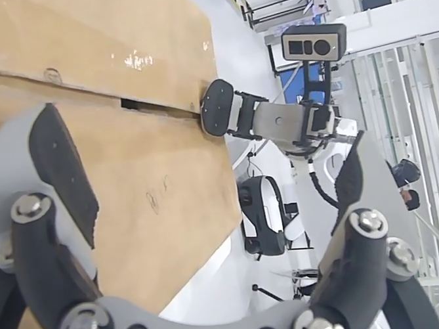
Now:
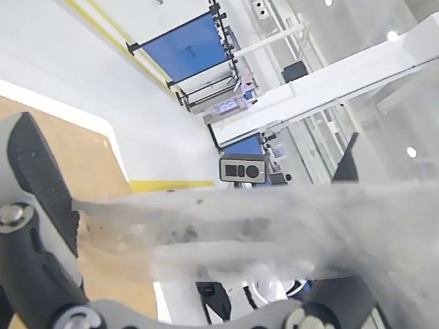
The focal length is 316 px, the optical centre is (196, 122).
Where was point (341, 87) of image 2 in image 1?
[426, 24]
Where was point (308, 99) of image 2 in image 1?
[384, 32]
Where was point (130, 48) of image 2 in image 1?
out of view
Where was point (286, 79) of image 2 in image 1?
[364, 7]
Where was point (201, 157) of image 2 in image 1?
[256, 78]
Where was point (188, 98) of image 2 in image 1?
[252, 13]
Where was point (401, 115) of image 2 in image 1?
out of view
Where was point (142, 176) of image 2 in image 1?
hidden
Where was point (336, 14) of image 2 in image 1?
out of view
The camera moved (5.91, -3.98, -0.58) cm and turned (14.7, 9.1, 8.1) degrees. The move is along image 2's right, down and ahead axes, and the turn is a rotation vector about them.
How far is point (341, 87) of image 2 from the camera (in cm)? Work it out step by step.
In image 1: (426, 24)
Lens distortion: too large to triangulate
Depth ≈ 670.0 cm
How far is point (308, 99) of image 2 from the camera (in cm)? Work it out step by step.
In image 1: (384, 32)
Lens distortion: small
With the camera's turn undone = (384, 32) rotated by (-14.7, -9.1, -8.1) degrees = (308, 99)
Parallax in x = 308 − 308 = 0 px, too small to triangulate
Depth ≈ 686.3 cm
